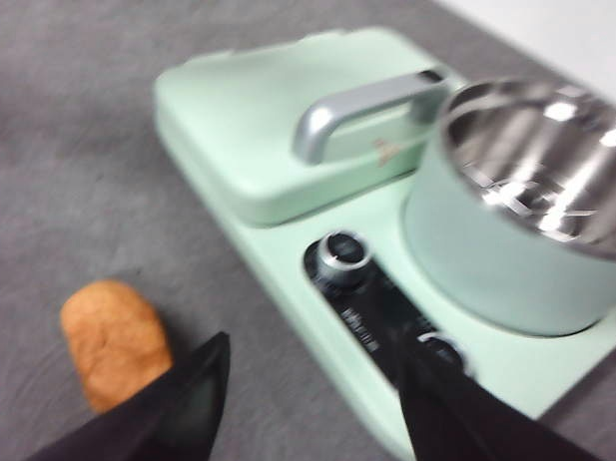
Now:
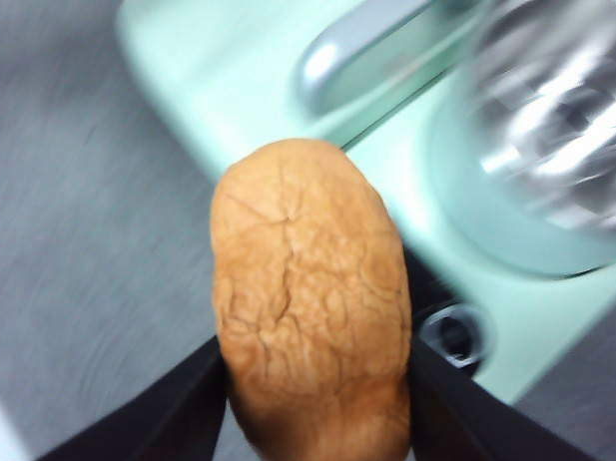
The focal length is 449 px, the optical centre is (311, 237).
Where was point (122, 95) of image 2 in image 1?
[138, 155]
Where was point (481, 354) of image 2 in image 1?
hidden
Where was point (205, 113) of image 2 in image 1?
[219, 143]
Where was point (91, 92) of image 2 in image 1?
[110, 149]
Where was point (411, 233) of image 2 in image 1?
[395, 275]
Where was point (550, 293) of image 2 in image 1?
[531, 345]
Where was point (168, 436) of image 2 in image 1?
on the gripper
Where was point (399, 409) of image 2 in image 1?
moved
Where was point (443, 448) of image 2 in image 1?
on the gripper
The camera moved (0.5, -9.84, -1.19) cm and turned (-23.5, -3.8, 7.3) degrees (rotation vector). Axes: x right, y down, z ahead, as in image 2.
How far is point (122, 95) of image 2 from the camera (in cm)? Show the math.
Match in image 1: (138, 155)
Lens distortion: small
Corrected for the turn = (138, 155) rotated by (23.5, 3.8, -7.3) degrees = (123, -32)
Parallax in y = -32 - 95 = -127 px
Pixels from centre = -32 - 237 = -269 px
Depth = (focal length · move down - pixels from centre · move ahead) / parallax = (449 · (-9.84) - (-269) · (-1.19)) / (-127) = (-4418.16 - 320.11) / (-127) = -4738.27 / (-127) = 37.3 cm
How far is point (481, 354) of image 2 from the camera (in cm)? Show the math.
Match in image 1: hidden, so can't triangulate
Depth by eye ≈ 26.3 cm
